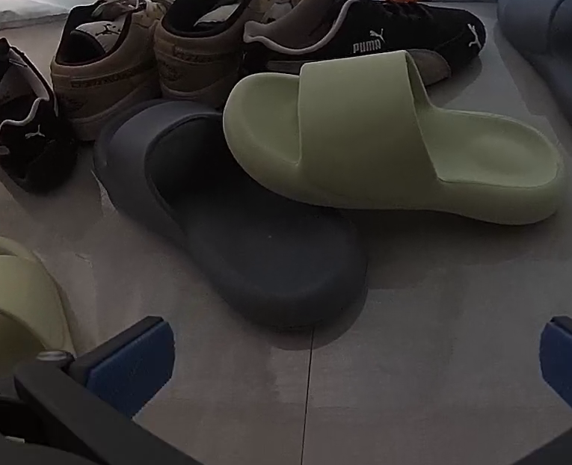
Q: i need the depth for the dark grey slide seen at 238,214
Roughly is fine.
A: around 383 mm
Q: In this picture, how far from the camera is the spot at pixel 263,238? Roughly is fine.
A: around 371 mm
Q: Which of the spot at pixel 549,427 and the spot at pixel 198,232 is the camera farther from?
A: the spot at pixel 198,232
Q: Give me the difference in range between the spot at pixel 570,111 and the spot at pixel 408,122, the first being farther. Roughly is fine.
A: around 105 mm
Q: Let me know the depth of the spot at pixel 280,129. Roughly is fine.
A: around 368 mm
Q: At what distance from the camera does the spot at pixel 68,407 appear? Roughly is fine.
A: around 77 mm
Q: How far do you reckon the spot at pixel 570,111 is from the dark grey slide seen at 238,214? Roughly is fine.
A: around 295 mm
